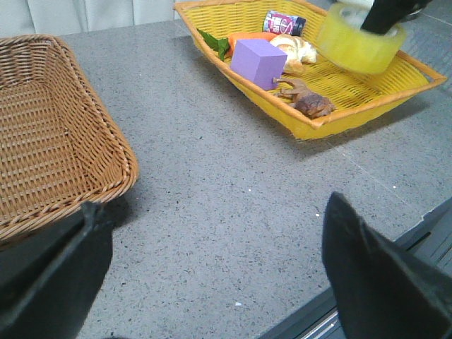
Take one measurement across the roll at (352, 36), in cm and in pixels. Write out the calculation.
Physical size: about 11.1 cm
Edges: (323, 22), (393, 57)
Apparent size = sqrt((393 - 323)^2 + (57 - 22)^2) = 78 px
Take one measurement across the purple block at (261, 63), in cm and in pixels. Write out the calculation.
Physical size: about 8.1 cm
Edges: (235, 47), (280, 74)
Apparent size = sqrt((280 - 235)^2 + (74 - 47)^2) = 52 px
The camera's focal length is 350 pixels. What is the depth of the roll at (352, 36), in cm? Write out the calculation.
Distance = focal length * physical size / apparent size = 350 * 11.1 / 78 = 49.8 cm
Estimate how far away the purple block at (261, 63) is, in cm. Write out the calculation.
Distance = focal length * physical size / apparent size = 350 * 8.1 / 52 = 54.5 cm
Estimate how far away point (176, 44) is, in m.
0.68
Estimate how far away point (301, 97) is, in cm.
49.3
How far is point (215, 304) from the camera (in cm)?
30.0
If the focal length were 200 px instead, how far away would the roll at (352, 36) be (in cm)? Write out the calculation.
Distance = focal length * physical size / apparent size = 200 * 11.1 / 78 = 28.5 cm
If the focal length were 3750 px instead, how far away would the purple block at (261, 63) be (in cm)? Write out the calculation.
Distance = focal length * physical size / apparent size = 3750 * 8.1 / 52 = 584.1 cm
